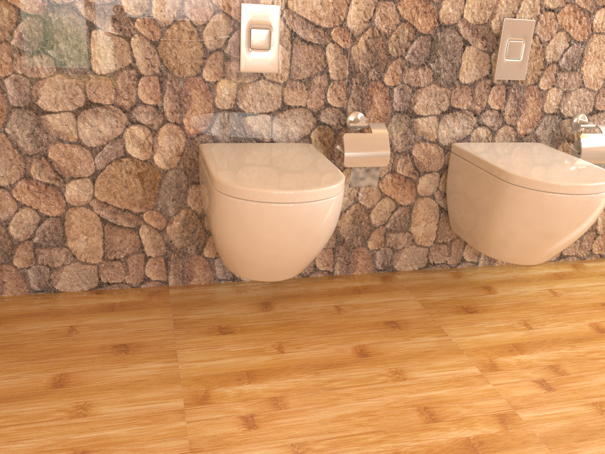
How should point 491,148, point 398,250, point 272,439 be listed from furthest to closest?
point 398,250, point 491,148, point 272,439

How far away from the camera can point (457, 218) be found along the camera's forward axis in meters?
2.24

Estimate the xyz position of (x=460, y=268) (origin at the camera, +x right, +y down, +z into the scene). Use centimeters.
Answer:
(61, 16, 243)

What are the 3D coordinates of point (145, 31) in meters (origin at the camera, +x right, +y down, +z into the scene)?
(-0.45, -0.57, 1.85)

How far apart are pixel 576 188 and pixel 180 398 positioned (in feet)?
4.11

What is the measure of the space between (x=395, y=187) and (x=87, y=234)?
105 cm

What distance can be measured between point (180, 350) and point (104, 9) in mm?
990

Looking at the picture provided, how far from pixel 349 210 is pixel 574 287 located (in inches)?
36.1

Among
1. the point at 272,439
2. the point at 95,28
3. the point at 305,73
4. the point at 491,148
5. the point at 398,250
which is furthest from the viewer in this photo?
the point at 398,250

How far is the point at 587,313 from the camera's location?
2.16 metres

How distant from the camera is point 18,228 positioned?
6.44 feet

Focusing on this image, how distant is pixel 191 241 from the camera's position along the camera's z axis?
2117 millimetres

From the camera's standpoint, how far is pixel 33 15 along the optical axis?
176cm

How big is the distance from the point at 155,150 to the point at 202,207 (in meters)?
0.24

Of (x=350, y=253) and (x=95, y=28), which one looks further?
(x=350, y=253)

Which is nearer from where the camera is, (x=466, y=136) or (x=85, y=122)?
(x=85, y=122)

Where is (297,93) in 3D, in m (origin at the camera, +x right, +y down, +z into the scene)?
(-0.02, -0.43, 2.02)

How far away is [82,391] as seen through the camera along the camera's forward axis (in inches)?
63.4

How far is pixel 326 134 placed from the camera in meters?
2.10

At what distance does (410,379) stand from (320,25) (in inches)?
43.3

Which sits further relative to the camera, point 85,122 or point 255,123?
point 255,123

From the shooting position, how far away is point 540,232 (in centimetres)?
191

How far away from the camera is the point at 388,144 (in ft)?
6.60
